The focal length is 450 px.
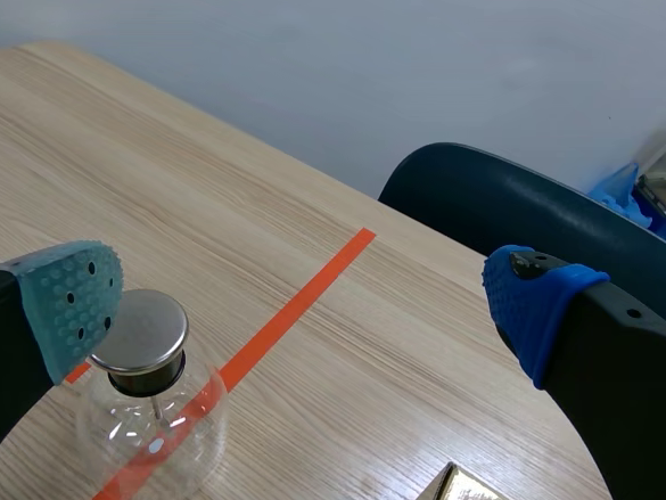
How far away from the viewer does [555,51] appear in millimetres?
1219

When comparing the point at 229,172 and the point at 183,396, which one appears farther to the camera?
the point at 229,172

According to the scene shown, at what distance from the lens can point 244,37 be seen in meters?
0.877

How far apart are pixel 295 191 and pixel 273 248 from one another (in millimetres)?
111

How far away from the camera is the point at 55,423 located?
0.330m

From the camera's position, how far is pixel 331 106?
1.067 m

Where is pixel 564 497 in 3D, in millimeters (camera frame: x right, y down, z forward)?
(188, 201, 352)

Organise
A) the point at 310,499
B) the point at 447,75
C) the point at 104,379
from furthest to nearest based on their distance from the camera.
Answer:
the point at 447,75, the point at 310,499, the point at 104,379

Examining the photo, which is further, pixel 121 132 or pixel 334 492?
pixel 121 132

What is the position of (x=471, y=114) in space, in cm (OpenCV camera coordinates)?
(39.1, -38.2, 124.4)

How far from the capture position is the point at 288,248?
1.641ft

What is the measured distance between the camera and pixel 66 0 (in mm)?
736

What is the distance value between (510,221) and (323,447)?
1.217ft

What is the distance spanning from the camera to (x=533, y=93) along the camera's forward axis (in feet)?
4.229

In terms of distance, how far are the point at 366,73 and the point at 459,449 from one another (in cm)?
88.7

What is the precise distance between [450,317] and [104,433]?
334mm

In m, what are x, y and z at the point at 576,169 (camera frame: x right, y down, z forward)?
(0.905, -0.300, 1.621)

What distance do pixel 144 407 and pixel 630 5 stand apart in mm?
1572

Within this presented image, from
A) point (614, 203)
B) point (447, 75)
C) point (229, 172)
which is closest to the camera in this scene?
point (229, 172)

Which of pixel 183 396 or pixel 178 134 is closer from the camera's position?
pixel 183 396

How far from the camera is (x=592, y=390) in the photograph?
7.8 cm

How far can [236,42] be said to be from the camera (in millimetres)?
878

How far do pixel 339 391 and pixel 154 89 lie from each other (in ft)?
1.872
